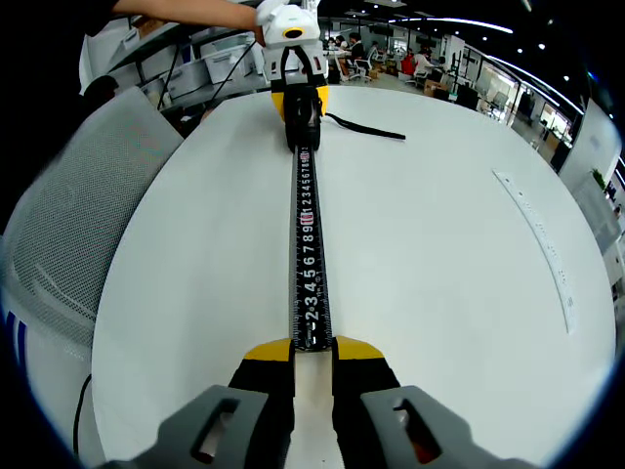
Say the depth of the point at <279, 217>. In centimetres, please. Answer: It's about 18.6 centimetres away.
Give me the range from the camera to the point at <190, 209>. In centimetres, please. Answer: It's 19.9 centimetres away.
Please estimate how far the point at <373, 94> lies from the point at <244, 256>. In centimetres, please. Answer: 53.6 centimetres or so.
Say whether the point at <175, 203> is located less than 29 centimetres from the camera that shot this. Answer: Yep
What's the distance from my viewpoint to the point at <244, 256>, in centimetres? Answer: The camera is 16.3 centimetres from the point at <244, 256>.
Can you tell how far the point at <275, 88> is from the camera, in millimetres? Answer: It's about 234 millimetres away.
